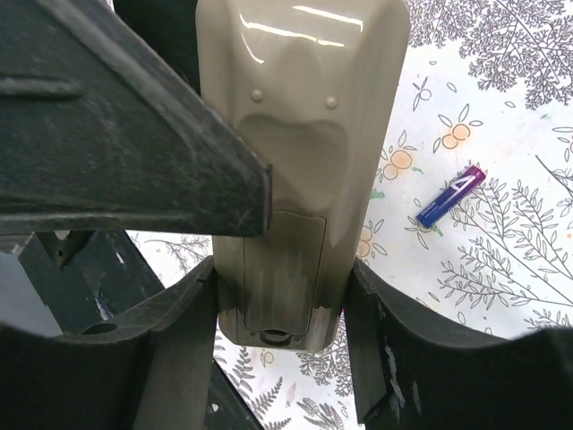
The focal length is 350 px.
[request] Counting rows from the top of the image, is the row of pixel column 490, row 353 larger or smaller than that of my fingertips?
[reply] Larger
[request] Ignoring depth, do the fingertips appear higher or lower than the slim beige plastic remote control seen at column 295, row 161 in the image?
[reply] Lower
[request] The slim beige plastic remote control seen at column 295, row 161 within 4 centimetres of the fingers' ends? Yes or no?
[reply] No
